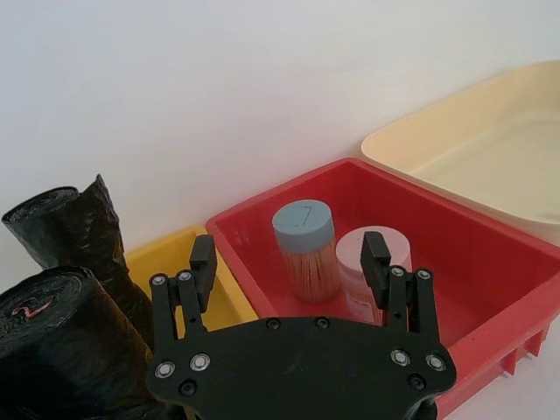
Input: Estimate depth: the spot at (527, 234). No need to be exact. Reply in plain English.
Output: 228 millimetres or so.
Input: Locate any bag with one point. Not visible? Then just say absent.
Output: (62, 350)
